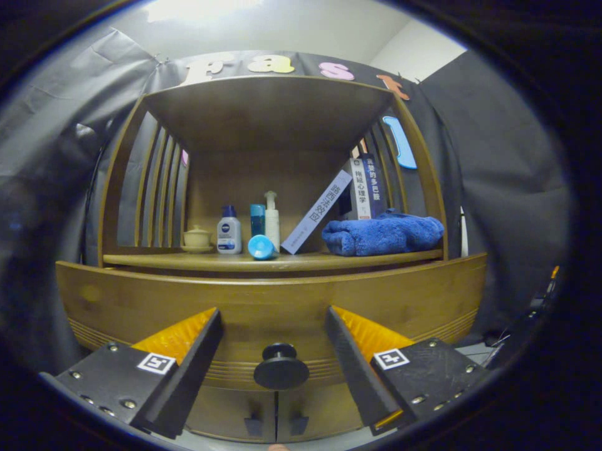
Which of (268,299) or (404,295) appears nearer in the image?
(268,299)

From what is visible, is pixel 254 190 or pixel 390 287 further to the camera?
pixel 254 190

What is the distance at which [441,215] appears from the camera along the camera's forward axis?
0.932 feet

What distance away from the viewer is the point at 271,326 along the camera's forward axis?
0.491 feet

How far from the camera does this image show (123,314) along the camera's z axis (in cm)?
12.6

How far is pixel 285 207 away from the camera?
630 millimetres

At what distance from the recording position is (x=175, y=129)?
0.42m

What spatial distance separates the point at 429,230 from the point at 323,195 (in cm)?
25.5

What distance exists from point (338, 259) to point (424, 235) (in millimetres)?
142

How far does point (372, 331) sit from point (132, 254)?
390 millimetres

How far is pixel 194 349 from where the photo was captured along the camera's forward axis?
7.7 cm

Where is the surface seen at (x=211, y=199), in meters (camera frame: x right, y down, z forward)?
(-0.276, -0.096, 0.594)

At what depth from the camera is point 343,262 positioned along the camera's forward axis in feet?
0.81

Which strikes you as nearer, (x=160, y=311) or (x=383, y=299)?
(x=160, y=311)

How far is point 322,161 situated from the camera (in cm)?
67.6

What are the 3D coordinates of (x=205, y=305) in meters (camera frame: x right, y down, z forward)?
(-0.077, 0.076, 0.144)

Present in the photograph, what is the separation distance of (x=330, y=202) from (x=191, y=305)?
0.38m

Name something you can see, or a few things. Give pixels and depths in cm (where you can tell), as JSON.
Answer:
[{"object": "round black knob", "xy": [280, 368]}, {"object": "blue bottle", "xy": [257, 219], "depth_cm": 52.3}, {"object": "small lidded cup", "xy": [197, 238], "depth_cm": 47.0}, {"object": "folded blue towel", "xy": [382, 233], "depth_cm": 26.9}, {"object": "countertop", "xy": [274, 264], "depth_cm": 23.5}, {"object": "white bottle", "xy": [229, 230], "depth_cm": 49.4}]
